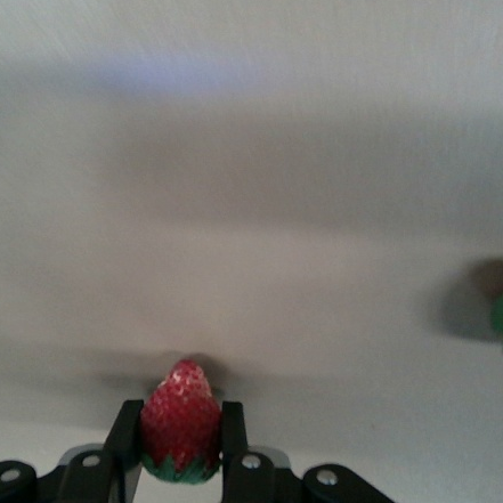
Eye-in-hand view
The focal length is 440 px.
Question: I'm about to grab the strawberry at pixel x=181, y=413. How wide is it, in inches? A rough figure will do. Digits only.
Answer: 1

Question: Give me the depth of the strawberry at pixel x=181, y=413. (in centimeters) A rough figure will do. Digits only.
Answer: 14

